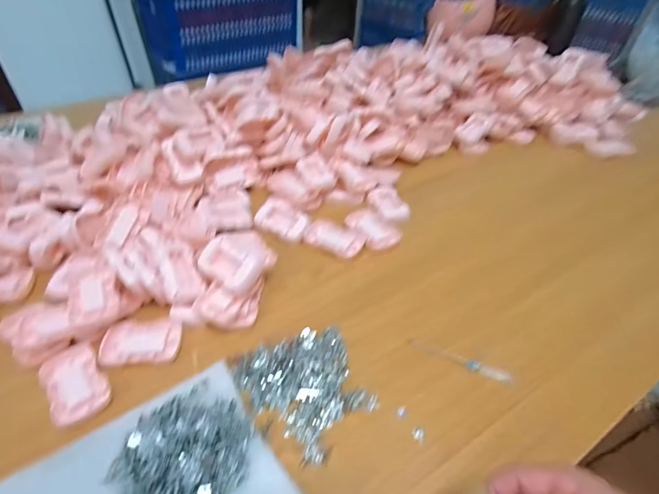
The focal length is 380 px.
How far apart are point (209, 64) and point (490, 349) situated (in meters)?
2.586

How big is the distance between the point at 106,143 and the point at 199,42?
208.5 centimetres

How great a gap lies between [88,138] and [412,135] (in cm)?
62.2

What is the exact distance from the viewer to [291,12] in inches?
97.93

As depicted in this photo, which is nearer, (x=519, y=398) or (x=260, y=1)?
(x=519, y=398)

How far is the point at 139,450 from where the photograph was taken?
0.335 metres

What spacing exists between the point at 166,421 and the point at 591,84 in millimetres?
1114

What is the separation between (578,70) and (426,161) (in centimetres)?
46.9

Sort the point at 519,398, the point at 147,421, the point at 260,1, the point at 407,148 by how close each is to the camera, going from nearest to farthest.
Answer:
the point at 147,421 < the point at 519,398 < the point at 407,148 < the point at 260,1

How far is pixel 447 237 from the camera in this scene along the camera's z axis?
0.577m

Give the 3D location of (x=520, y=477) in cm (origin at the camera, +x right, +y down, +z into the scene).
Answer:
(13.5, 16.4, 28.1)

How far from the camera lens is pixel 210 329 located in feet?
1.496

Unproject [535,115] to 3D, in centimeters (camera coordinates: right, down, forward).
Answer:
(47.5, -30.6, 91.8)

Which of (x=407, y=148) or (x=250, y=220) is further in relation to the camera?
(x=407, y=148)

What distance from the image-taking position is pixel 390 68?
2.900ft

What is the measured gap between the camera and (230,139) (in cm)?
69.0

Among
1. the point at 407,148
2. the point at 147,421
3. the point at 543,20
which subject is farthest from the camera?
the point at 543,20

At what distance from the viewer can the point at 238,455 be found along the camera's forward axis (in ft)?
1.135

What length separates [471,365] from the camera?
0.445 m

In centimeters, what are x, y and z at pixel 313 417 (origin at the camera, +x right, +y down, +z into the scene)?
(-1.7, 17.4, 38.9)

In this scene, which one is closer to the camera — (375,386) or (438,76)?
(375,386)

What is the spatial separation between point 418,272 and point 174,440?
357 mm

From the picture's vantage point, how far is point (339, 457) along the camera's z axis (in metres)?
0.368
